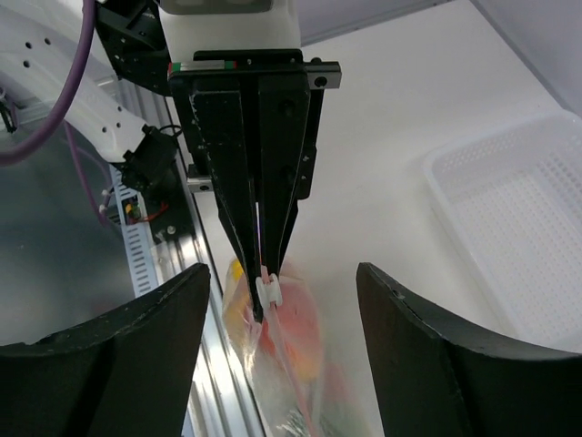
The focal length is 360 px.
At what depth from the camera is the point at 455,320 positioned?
0.299 ft

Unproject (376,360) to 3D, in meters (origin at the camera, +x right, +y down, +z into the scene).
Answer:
(0.028, 0.045, 0.114)

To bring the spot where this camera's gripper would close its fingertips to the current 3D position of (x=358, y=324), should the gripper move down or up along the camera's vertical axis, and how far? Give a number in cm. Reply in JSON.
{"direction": "down", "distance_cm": 13.3}

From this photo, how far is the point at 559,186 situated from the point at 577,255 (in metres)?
0.116

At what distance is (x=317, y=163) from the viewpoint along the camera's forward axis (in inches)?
25.33

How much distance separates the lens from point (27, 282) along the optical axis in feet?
1.895

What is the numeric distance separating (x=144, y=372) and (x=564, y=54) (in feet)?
2.789

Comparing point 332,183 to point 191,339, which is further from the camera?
point 332,183

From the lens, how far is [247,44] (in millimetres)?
155

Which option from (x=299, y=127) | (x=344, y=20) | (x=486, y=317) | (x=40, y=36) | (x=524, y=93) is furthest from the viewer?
(x=344, y=20)

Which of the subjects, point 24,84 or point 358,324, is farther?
point 358,324

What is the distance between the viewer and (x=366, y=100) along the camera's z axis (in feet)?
2.280

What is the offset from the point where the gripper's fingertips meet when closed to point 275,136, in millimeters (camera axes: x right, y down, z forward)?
(-3, -59, 13)

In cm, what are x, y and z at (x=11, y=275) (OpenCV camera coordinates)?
(-46.3, 8.9, 58.4)

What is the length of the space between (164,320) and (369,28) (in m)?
0.838

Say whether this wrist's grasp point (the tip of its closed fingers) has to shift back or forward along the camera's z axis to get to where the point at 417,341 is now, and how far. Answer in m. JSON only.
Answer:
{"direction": "back", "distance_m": 0.067}

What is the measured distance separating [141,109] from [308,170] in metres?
0.608

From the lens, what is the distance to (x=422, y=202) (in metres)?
0.605

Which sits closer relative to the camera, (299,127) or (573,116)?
(299,127)

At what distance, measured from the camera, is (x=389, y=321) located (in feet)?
0.331

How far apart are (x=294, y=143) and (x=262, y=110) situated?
0.070 ft

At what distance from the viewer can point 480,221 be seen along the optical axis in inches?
22.97

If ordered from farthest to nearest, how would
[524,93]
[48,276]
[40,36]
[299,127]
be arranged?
1. [524,93]
2. [48,276]
3. [40,36]
4. [299,127]

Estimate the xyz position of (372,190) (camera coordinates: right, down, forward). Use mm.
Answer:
(141, -53, 618)

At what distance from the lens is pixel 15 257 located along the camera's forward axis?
0.596m

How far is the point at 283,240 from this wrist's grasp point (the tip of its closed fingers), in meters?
0.039

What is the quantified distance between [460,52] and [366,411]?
706 mm
